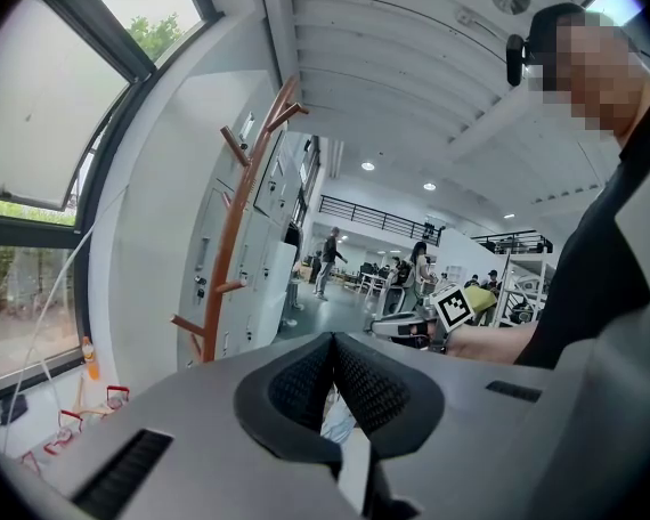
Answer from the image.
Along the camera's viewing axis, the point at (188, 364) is 49 cm out.
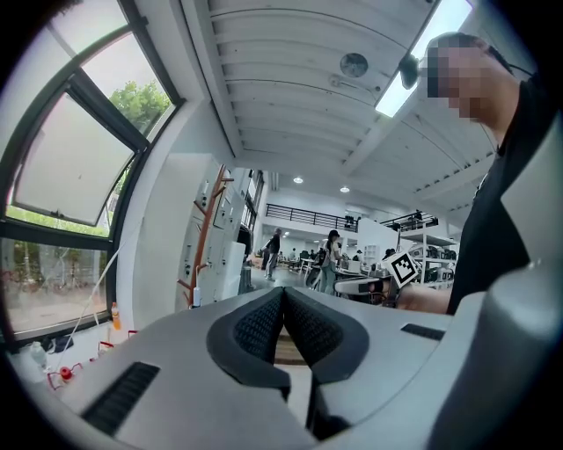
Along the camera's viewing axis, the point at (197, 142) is 115 cm out.
